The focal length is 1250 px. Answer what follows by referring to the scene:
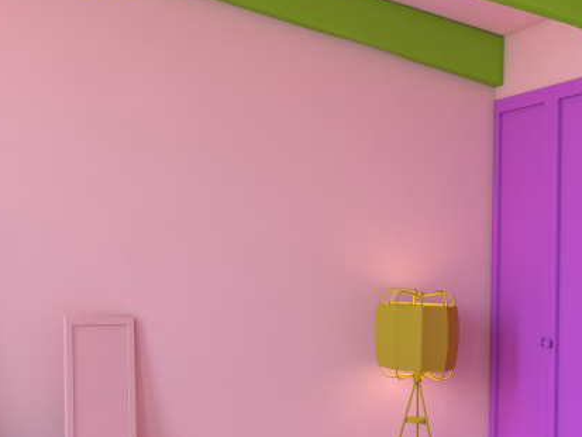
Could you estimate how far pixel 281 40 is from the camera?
718 centimetres

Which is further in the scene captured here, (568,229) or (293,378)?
(293,378)

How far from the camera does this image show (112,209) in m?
6.99

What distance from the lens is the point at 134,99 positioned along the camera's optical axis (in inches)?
276

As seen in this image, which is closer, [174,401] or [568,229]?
[568,229]

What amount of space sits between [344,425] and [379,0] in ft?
7.95

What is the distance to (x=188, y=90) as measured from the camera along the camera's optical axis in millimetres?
7076

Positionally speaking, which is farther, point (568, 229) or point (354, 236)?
point (354, 236)

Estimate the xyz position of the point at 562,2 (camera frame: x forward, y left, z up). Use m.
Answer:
(5.51, -1.17, 0.94)

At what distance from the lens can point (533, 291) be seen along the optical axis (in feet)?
22.5

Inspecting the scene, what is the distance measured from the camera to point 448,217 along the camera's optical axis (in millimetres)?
7367

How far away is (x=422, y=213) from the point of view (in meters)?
7.33

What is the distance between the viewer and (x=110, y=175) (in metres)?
6.99

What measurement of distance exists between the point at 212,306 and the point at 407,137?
4.91 ft

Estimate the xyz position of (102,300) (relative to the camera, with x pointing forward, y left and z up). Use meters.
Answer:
(6.98, 1.06, -0.46)

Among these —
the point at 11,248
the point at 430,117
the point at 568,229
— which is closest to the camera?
the point at 568,229

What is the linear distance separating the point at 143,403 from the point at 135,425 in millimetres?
153

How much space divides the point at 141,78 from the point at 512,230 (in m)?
2.25

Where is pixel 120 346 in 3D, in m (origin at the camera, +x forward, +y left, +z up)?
(6.93, 0.95, -0.71)

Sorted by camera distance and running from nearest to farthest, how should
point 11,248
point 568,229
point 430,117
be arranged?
point 568,229
point 11,248
point 430,117

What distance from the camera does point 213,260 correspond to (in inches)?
280

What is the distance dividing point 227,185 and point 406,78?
122cm

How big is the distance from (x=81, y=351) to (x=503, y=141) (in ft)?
8.81
